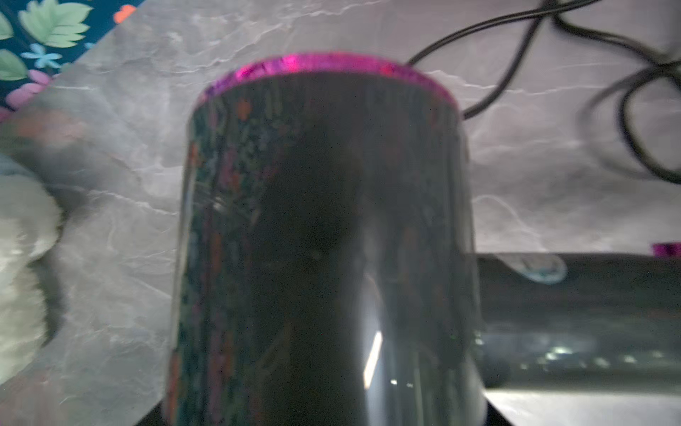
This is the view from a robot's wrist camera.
Relative to the camera, pixel (59, 309) sits at a depth of 10.6 in.
Pixel (56, 298) lies at roughly 10.8 in from the camera.
The camera's distance to pixel (188, 49) comes out to 10.9 in.
Between pixel (71, 76) and pixel (558, 247), the object deeper in the scene is pixel (71, 76).
